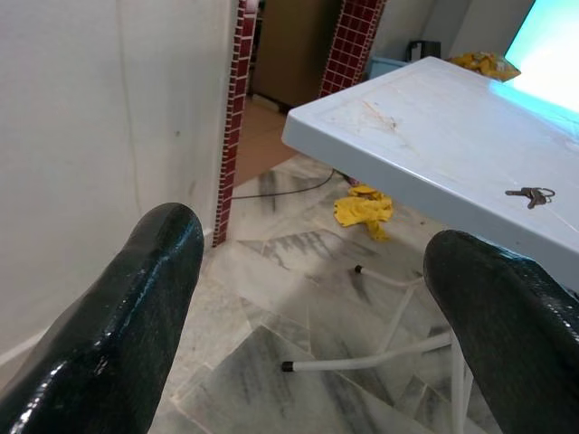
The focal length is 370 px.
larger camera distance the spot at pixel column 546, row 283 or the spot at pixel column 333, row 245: The spot at pixel column 333, row 245
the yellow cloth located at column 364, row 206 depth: 1574 mm
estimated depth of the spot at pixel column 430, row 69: 915 mm
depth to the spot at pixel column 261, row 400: 913 mm
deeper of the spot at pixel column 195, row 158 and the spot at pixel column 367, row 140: The spot at pixel column 195, row 158
